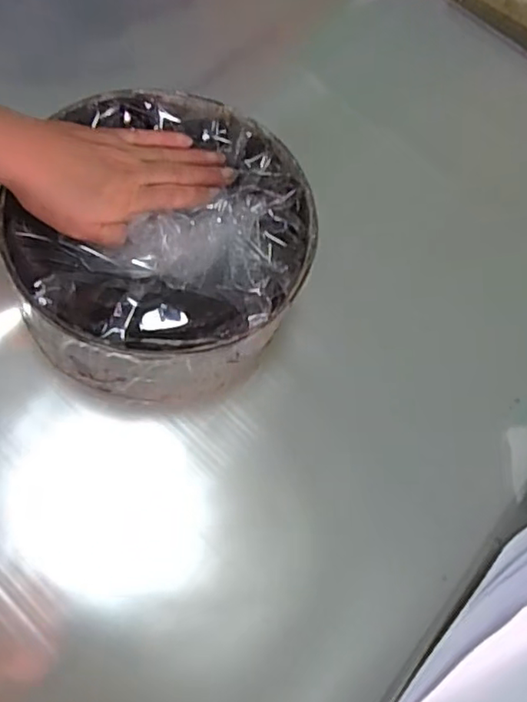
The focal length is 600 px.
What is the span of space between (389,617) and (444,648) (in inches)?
1.37

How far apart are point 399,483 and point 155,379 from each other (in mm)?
203

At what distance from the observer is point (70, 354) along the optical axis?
0.373m

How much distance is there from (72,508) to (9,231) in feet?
0.630

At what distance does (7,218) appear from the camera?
0.352 m

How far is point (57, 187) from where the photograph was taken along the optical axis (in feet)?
1.099

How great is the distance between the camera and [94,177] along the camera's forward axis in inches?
13.55

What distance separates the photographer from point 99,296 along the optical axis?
34.9 centimetres

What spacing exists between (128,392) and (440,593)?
245 millimetres

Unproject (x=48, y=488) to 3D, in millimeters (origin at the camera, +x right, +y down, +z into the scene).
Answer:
(-153, 95, 407)

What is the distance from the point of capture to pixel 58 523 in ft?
1.315

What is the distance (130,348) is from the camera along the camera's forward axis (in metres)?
0.342

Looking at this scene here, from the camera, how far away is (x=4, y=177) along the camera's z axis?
1.069 ft

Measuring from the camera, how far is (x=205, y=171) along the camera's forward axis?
0.402 m

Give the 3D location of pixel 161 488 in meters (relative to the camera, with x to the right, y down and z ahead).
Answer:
(-0.075, 0.095, 0.419)

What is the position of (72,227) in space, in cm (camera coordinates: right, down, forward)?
(-12.1, -7.7, 35.5)
